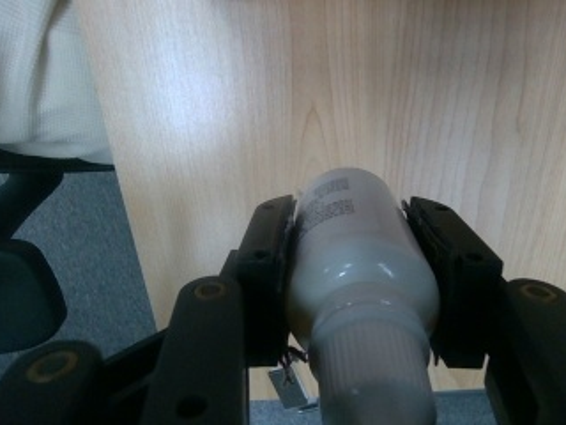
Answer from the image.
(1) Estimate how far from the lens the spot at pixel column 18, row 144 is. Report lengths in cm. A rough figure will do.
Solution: 31
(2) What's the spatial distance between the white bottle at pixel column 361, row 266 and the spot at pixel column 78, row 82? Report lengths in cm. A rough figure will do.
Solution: 26
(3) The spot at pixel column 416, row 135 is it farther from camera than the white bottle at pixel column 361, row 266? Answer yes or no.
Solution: Yes.
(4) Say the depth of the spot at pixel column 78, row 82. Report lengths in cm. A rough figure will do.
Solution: 27
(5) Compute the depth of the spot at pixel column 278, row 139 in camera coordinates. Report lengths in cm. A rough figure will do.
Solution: 24
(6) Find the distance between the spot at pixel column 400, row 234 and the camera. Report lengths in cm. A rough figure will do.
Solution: 8
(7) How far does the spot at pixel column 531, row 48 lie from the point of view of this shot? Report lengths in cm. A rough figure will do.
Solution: 21
